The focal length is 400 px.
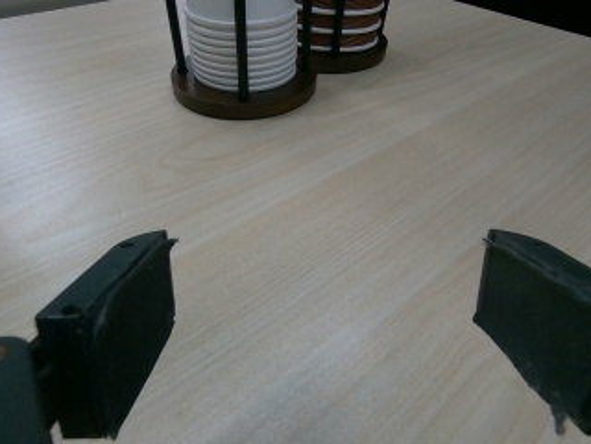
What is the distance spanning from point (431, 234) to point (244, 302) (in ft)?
0.314

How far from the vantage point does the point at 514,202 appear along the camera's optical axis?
214 mm

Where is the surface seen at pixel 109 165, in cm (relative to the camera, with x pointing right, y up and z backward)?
(-10.6, 3.2, -22.9)

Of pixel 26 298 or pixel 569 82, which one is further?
pixel 569 82

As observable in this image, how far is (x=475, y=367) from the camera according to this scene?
145 mm

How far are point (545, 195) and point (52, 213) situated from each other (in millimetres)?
259

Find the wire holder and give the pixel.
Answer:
[239, 95]

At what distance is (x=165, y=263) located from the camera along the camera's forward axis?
9.4cm

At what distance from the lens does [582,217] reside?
0.675ft

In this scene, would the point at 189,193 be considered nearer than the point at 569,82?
Yes

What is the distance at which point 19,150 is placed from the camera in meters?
0.238

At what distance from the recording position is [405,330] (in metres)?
0.156

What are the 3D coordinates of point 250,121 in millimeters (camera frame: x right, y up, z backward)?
(-30, 67, -267)

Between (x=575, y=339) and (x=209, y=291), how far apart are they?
0.131m

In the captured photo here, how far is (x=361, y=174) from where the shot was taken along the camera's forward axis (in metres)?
0.228

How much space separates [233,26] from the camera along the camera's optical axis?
0.240 m

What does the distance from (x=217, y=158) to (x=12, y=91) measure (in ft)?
0.593

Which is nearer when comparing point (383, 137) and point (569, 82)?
point (383, 137)
